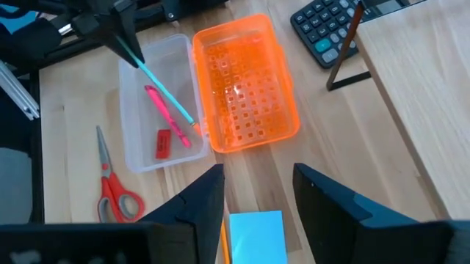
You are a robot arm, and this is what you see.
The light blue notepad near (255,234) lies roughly 0.261 m from the fingertips.
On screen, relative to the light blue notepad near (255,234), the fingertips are higher.
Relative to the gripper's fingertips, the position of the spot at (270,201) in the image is lower.
